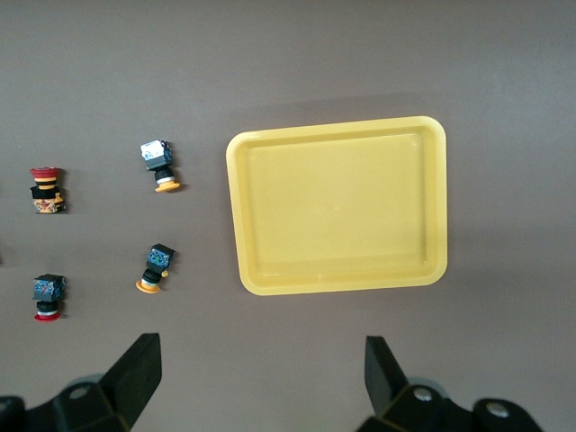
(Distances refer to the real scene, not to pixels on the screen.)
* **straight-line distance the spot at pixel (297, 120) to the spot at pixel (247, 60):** 12.0cm
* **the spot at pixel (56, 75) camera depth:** 56.2cm
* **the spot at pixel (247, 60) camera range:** 54.0cm
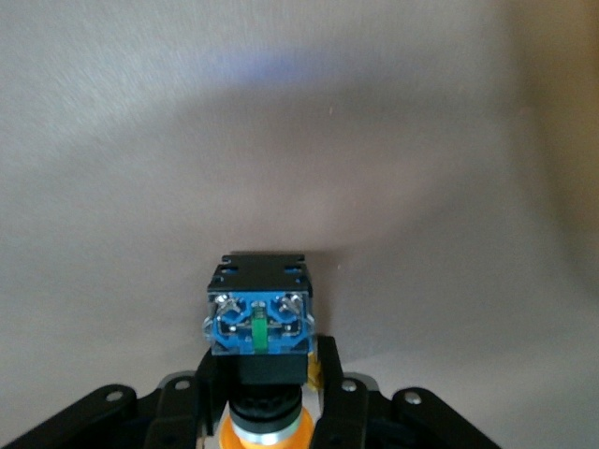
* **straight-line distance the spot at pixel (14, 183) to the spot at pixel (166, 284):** 6.6cm
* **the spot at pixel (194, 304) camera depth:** 15.3cm
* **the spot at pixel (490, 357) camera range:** 16.5cm
